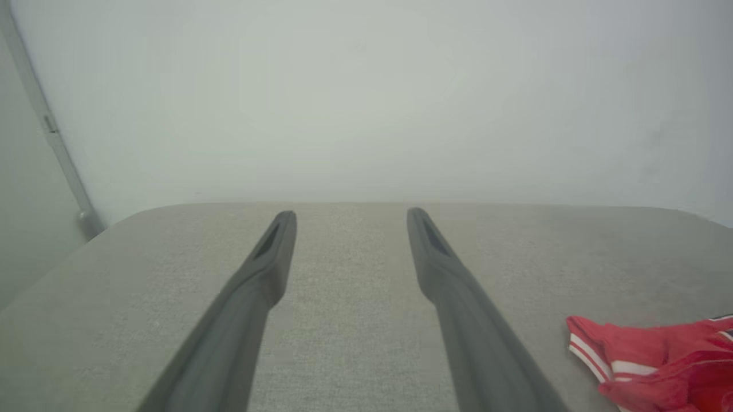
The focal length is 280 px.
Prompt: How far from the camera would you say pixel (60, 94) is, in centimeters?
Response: 56.7 centimeters

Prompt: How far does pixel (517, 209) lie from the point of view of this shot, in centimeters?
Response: 48.6 centimeters

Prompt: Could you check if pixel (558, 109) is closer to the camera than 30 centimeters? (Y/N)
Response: N

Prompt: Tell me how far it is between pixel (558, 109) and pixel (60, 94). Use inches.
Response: 42.4 inches

